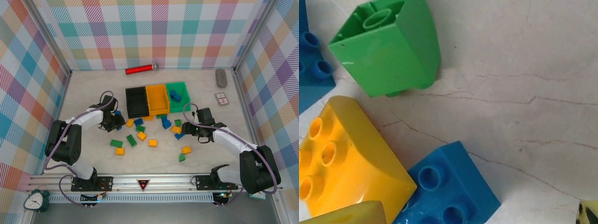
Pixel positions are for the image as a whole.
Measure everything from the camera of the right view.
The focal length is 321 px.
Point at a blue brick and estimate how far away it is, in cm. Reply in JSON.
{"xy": [439, 214], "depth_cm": 11.8}
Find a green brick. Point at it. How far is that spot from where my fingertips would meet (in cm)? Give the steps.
Where the fingertips would meet: pixel (480, 217), depth: about 9.3 cm
Green brick: pixel (390, 47), depth: about 11.7 cm
Ahead = object depth - fingertip depth = 11.7 - 9.3 = 2.4 cm
Right of the fingertips: about -3.2 cm
Down from the fingertips: about -5.3 cm
Straight-line distance = sqrt(ahead^2 + right^2 + down^2) = sqrt(2.4^2 + (-3.2)^2 + (-5.3)^2) = 6.6 cm
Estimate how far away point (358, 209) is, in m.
0.083
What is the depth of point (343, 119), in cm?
12.8
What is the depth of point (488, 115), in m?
0.132
